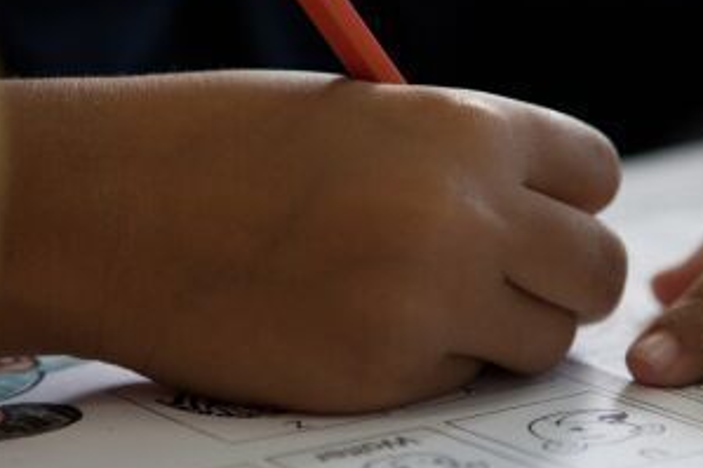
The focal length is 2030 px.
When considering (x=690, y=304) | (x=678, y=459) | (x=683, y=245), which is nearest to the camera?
(x=678, y=459)

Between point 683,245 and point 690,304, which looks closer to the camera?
point 690,304

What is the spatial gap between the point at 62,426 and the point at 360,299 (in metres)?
0.07

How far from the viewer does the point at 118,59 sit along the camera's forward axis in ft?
2.65

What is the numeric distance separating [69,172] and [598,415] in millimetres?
132

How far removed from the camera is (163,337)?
0.47m

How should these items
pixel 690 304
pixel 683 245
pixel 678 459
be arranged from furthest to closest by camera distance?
pixel 683 245 → pixel 690 304 → pixel 678 459

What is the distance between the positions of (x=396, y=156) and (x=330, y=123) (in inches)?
0.7

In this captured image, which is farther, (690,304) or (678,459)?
(690,304)

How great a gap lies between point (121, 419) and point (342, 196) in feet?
0.23

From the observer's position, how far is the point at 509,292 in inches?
18.6

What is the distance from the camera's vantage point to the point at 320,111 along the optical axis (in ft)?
1.55

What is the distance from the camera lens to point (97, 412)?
1.52 ft

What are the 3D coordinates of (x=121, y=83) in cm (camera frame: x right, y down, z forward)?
(-5, -4, 47)

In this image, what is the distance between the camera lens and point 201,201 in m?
0.47

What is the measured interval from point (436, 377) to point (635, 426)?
0.16 feet

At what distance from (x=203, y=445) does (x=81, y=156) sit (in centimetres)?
8

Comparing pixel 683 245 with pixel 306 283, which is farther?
pixel 683 245

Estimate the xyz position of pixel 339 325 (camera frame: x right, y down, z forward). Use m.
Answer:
(0.00, 0.02, 0.46)

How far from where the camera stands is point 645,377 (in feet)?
1.59

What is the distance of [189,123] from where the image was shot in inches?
18.5

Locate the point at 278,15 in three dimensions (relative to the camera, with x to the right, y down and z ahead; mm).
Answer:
(-31, -92, 854)

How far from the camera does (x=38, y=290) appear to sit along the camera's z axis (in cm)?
46
